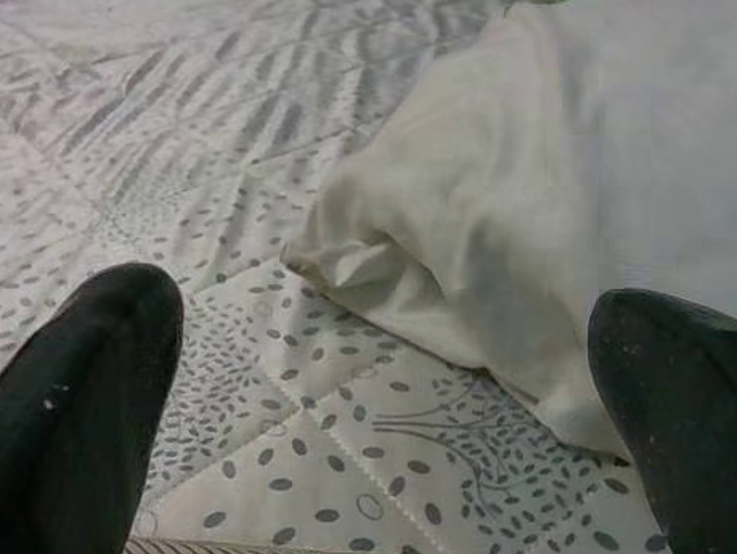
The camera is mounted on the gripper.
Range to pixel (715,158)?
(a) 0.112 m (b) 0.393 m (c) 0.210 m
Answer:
c
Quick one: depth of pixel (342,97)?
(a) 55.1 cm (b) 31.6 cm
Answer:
a
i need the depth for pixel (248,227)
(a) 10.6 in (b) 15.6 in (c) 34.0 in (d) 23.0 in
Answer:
b
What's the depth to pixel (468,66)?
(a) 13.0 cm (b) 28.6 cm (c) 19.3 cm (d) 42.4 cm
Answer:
b
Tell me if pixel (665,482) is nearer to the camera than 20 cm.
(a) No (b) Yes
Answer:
b
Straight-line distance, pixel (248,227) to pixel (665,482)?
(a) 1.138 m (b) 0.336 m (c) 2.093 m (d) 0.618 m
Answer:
b
